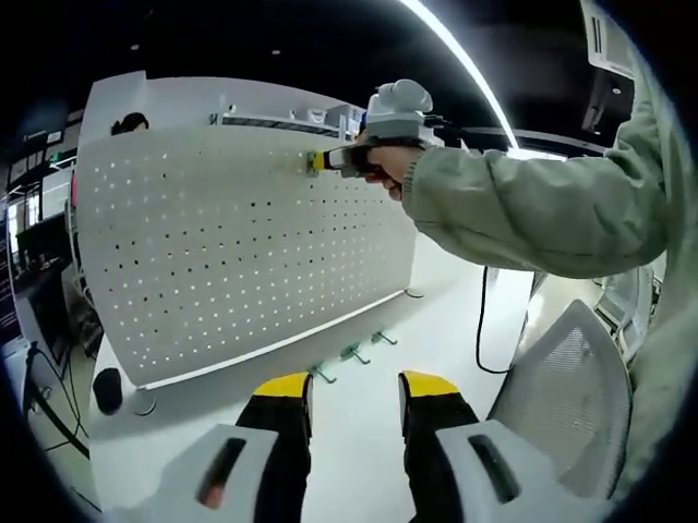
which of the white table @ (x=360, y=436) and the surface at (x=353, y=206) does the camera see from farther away the surface at (x=353, y=206)
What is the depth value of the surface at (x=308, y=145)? 328 mm
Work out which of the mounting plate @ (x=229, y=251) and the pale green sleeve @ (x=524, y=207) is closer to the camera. the pale green sleeve
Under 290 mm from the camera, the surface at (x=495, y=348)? no
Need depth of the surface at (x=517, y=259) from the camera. 175 mm
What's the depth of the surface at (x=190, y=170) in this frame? 220 mm
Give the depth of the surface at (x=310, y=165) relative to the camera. 344 mm
